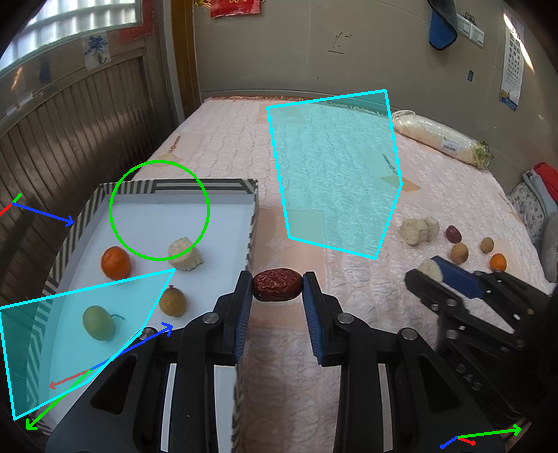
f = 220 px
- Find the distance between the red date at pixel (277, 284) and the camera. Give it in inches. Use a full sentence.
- The red date at pixel (277, 284) lies at roughly 4.4 inches from the camera.
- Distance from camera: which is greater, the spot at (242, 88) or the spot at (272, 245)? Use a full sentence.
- As for the spot at (242, 88) and the spot at (272, 245), the farther away is the spot at (242, 88).
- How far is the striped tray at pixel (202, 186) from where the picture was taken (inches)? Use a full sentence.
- The striped tray at pixel (202, 186) is at a depth of 8.8 inches.
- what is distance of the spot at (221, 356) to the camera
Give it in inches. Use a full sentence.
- Along the camera's viewing axis, the spot at (221, 356) is 2.5 inches out.
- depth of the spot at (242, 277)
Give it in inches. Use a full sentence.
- The spot at (242, 277) appears at a camera distance of 4.3 inches.
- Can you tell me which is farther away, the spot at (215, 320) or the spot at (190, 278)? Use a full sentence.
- Depth comparison of the spot at (215, 320) and the spot at (190, 278): the farther is the spot at (190, 278).
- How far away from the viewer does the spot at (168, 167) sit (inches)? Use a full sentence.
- In camera coordinates, the spot at (168, 167) has a depth of 11.7 inches.
